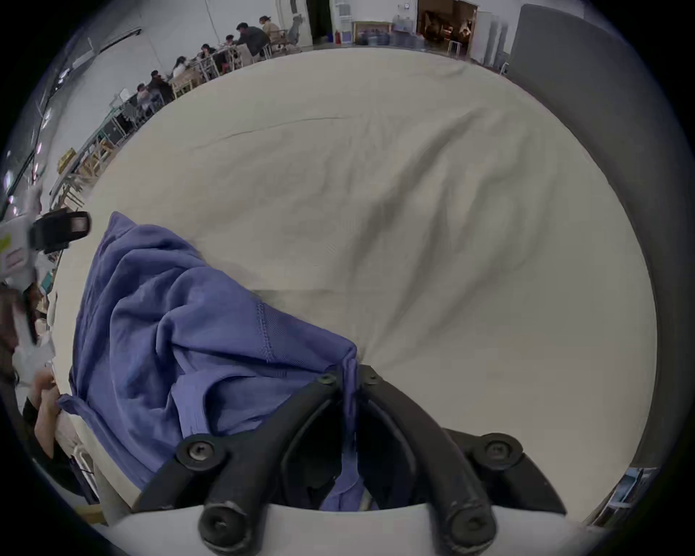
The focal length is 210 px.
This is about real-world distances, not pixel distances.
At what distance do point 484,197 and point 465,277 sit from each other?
8.7 cm

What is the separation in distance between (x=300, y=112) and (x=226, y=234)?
211mm

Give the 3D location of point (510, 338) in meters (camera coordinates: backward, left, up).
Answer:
(-0.105, -0.109, -0.041)

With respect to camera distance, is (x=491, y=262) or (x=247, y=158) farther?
(x=247, y=158)

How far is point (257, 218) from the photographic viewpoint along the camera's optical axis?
153 mm

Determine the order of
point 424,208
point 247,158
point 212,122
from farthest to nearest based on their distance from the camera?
1. point 212,122
2. point 247,158
3. point 424,208

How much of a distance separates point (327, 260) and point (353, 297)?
0.101 ft

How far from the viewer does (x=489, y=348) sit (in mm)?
105

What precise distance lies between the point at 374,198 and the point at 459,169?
97 millimetres

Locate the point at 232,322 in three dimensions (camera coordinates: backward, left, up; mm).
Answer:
(-93, 59, -23)

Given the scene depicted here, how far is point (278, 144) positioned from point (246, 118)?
0.459 feet

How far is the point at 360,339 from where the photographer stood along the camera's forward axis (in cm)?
11.1

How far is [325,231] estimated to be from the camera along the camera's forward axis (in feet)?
0.47

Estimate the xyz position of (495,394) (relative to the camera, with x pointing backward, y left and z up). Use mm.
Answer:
(-103, -102, -80)

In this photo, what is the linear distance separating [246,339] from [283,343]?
0.064ft

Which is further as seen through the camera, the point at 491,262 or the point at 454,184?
the point at 454,184

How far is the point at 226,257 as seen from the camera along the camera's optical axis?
14.2 cm

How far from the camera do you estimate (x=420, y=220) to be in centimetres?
14.1

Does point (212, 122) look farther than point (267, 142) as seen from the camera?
Yes

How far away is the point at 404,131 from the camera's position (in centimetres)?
18.6

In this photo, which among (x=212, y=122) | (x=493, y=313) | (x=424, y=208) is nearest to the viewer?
(x=493, y=313)

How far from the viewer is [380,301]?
4.79 inches

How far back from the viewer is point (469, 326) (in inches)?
4.39
